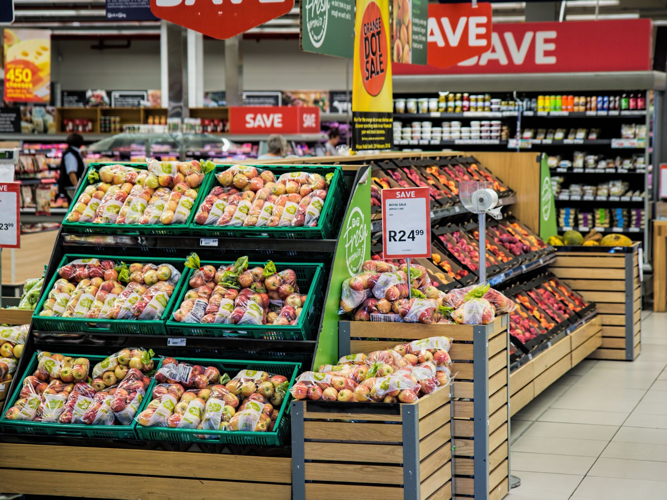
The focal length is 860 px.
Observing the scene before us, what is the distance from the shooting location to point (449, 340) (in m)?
3.71

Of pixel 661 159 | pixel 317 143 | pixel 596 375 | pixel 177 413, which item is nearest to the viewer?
pixel 177 413

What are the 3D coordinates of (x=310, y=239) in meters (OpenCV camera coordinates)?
(-0.11, -0.05, 3.86)

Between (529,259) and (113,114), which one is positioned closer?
(529,259)

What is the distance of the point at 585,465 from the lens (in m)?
4.61

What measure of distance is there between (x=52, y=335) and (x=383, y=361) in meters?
1.50

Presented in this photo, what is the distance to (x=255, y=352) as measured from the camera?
3.68 meters

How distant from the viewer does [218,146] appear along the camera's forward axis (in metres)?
12.0

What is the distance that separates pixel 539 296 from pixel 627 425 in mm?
1324

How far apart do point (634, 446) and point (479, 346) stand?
70.2 inches

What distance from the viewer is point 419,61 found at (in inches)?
274

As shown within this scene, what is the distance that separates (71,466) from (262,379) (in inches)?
35.0

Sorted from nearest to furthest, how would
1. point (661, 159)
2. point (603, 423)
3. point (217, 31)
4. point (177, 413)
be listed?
point (177, 413) → point (217, 31) → point (603, 423) → point (661, 159)

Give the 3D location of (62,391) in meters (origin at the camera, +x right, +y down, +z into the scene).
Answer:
(-1.18, 0.62, 3.72)

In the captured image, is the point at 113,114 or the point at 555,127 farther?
the point at 113,114

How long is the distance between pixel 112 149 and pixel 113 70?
14391 mm

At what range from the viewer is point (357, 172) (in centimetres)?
408

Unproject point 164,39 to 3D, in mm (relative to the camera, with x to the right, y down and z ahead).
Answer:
(-3349, -4171, 17005)

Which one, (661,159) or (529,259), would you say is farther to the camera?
(661,159)

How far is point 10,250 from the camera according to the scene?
7.96 meters

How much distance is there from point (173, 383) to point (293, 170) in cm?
125

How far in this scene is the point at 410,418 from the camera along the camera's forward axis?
10.3 feet

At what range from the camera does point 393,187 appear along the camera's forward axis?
5482mm
